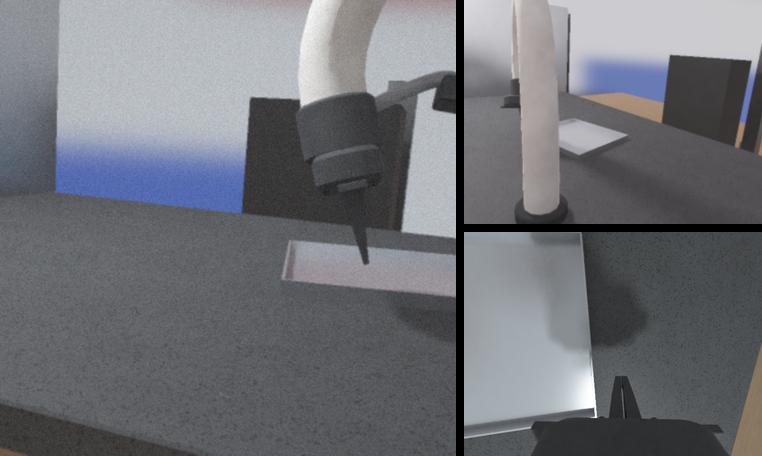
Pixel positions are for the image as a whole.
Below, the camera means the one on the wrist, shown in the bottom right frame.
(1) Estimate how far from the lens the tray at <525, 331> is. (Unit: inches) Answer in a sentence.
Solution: Along the camera's viewing axis, the tray at <525, 331> is 6.6 inches out.
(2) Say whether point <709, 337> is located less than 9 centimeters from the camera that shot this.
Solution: no
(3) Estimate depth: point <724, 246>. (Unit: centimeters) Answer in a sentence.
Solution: Along the camera's viewing axis, point <724, 246> is 19.7 centimeters out.
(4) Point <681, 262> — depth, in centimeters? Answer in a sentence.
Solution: The range from the camera to point <681, 262> is 19.0 centimeters.
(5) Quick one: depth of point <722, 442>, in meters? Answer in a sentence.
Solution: Point <722, 442> has a depth from the camera of 0.248 meters.
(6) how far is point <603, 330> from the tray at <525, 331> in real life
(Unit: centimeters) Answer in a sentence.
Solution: The straight-line distance between the tray at <525, 331> and point <603, 330> is 11.0 centimeters.
